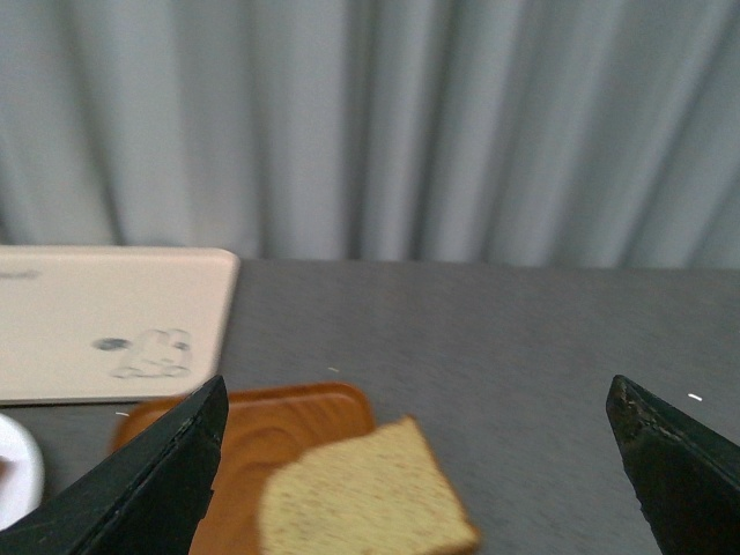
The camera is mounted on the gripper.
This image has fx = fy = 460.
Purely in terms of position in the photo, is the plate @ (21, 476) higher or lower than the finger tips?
Lower.
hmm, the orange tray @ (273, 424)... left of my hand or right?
Left.
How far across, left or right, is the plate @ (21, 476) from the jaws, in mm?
Left by 270mm.
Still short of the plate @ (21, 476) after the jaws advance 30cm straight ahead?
No.
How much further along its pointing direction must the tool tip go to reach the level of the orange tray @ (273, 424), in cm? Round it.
22cm.
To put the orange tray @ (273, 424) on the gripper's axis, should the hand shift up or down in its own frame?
Down.
